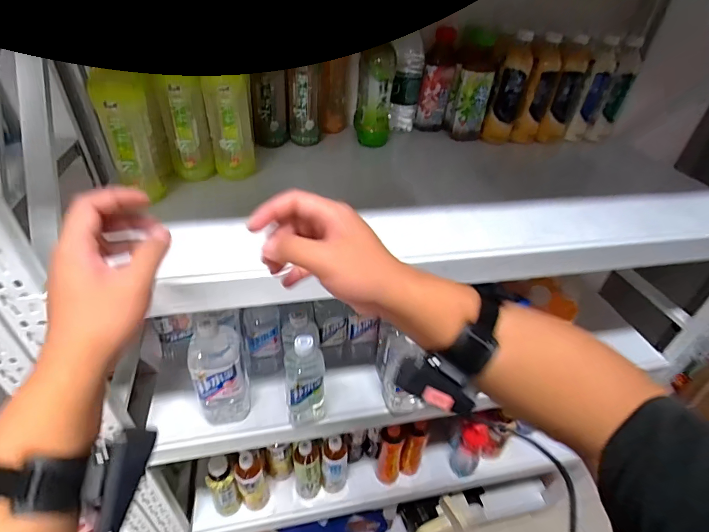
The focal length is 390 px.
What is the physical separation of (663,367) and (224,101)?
1078 mm

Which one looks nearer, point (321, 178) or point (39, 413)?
point (39, 413)

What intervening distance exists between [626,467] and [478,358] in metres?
0.120

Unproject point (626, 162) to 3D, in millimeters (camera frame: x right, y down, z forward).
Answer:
(809, -307, 1144)

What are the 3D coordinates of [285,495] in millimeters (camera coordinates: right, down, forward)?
(-182, 603, 1013)

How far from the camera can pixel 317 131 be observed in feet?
2.520

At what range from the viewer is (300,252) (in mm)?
306

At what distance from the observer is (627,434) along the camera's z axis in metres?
0.278

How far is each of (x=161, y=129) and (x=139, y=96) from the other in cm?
10.2

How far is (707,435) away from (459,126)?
0.714m

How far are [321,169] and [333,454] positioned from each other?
0.653 m

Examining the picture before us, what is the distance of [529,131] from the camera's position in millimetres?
882

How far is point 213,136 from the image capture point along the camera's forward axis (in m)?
0.619

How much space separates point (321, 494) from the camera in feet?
3.345

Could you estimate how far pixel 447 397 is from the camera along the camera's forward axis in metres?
0.325

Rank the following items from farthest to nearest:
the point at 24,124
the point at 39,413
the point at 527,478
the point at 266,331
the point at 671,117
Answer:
1. the point at 527,478
2. the point at 671,117
3. the point at 266,331
4. the point at 24,124
5. the point at 39,413

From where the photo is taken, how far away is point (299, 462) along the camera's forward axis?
2.966 feet

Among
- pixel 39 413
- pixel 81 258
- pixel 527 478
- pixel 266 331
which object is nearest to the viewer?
pixel 39 413

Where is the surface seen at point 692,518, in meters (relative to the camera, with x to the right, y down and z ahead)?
(0.206, 0.154, 0.235)

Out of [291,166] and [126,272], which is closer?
[126,272]

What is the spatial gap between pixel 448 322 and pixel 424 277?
0.134 feet

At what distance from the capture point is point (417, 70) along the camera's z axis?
0.802 metres

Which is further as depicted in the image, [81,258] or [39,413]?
[81,258]
